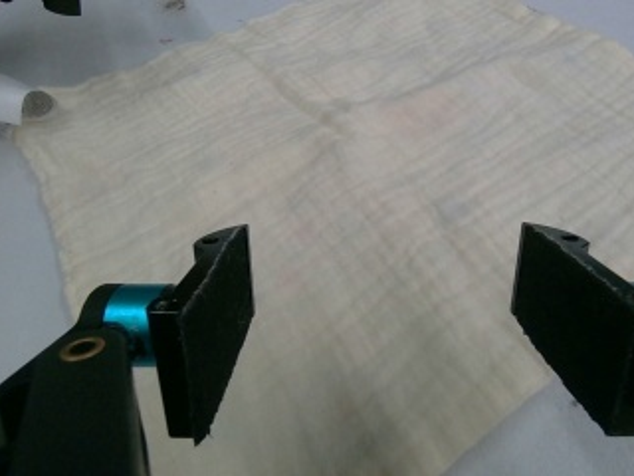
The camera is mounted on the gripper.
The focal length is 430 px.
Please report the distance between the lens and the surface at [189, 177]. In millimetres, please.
The surface at [189, 177] sits about 215 millimetres away.

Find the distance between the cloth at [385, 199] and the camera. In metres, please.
Somewhere near 0.186 metres.

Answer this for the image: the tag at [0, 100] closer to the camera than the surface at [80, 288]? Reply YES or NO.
NO

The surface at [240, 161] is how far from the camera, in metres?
It's roughly 0.216 metres from the lens.

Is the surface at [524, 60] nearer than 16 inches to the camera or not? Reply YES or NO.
YES

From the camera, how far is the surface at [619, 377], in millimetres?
Close to 67 millimetres.

